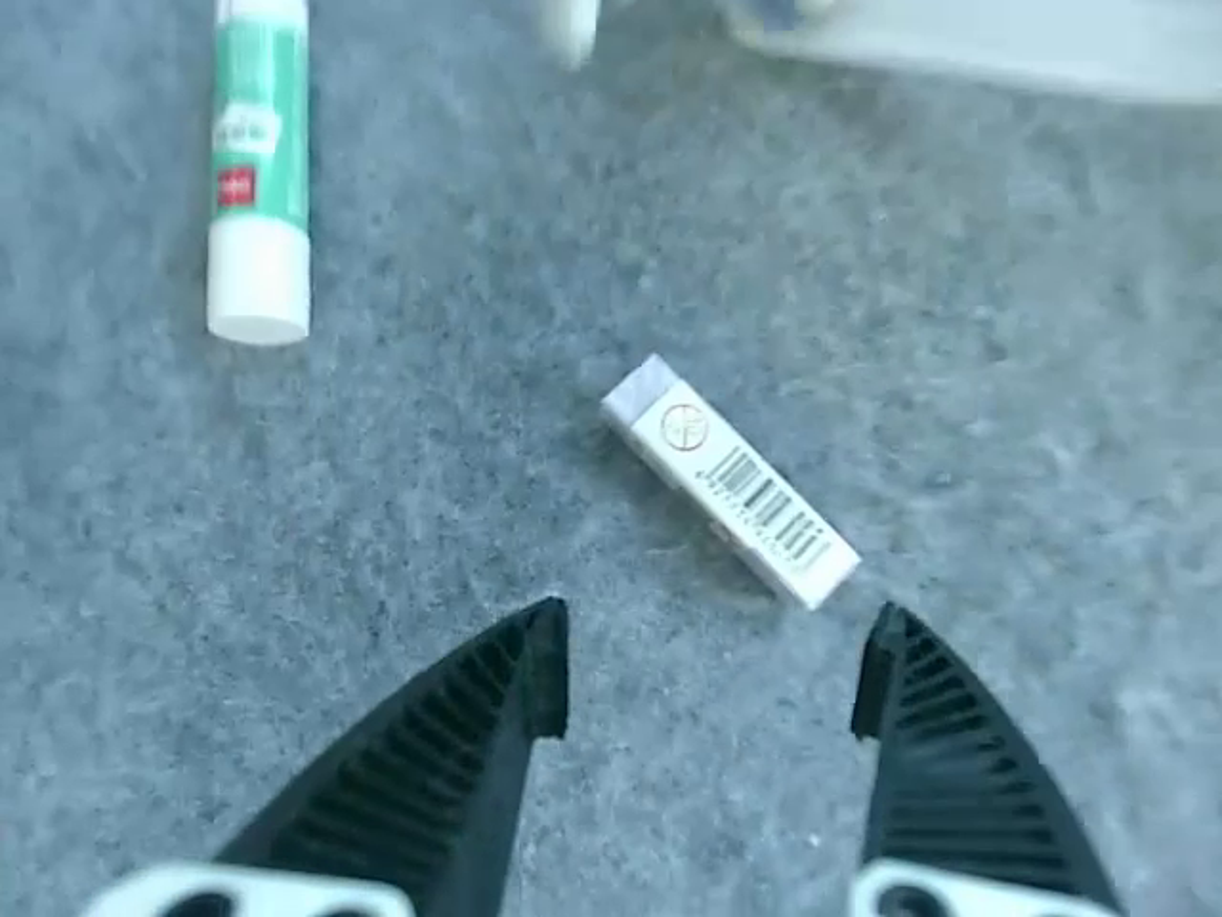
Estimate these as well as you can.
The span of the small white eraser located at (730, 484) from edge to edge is 1.6 centimetres.
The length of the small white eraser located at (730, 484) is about 6.0 centimetres.
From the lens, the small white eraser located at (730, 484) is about 17.2 centimetres away.
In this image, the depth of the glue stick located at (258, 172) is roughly 17.7 centimetres.
